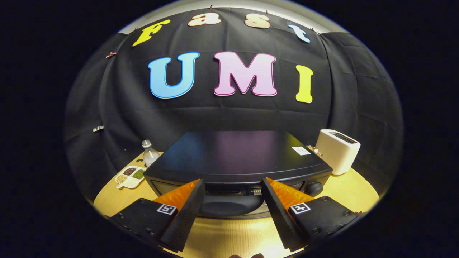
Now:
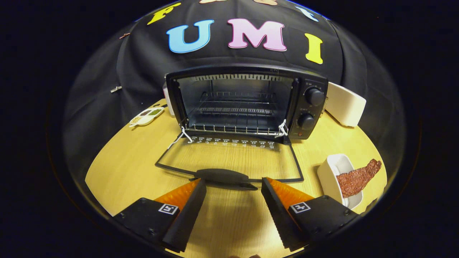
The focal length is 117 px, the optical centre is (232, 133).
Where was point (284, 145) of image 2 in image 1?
hidden
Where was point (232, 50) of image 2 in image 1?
[218, 98]
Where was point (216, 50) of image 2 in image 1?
[201, 97]
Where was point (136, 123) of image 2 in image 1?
[122, 183]
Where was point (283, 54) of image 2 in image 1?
[272, 99]
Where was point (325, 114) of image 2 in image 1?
hidden
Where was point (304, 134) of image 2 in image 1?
hidden
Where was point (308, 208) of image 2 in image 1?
on the gripper
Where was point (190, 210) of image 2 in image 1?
on the gripper
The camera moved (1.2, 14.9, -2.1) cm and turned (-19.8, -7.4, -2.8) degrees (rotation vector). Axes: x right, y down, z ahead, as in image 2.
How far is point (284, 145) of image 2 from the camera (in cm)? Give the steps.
Match in image 1: hidden, so can't triangulate
Depth by eye ~ 27.1 cm
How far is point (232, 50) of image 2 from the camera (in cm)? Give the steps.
Match in image 1: (218, 98)
Lens distortion: too large to triangulate
Depth by eye ~ 51.4 cm
